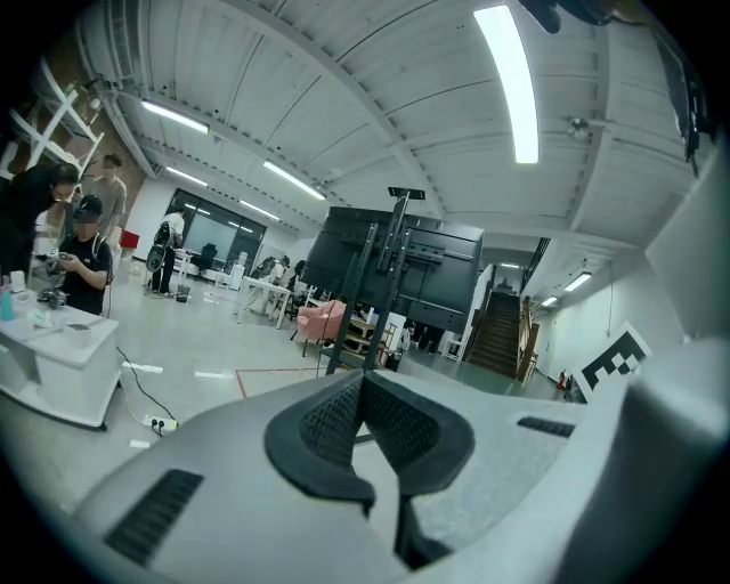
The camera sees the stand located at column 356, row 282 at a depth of 101.7 cm.
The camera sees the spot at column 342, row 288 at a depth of 113.8 cm.
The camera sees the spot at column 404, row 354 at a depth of 306.0 cm.
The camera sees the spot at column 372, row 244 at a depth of 103.9 cm.
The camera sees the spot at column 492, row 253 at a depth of 439.6 cm.
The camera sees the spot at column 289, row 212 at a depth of 465.6 cm.
